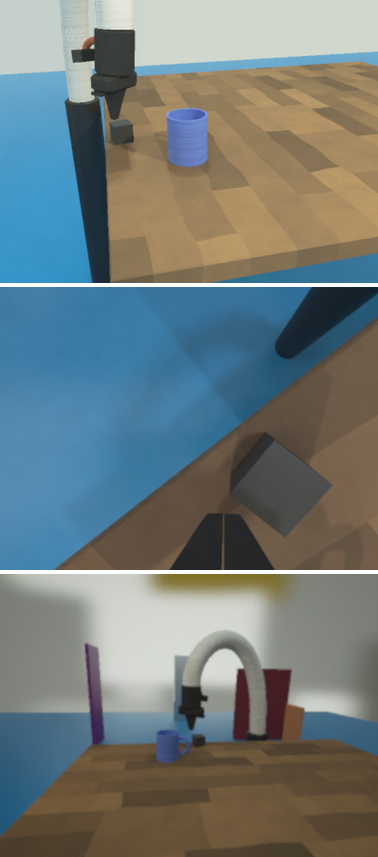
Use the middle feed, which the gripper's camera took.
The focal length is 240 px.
How far away from the viewer does the block seen at [276, 484] sit? Round it. -> 5 in.
How far away from the viewer does pixel [57, 403] sit? Round it. -> 38 in.
How far away from the viewer does pixel [256, 343] sit? Round it. -> 31 in.
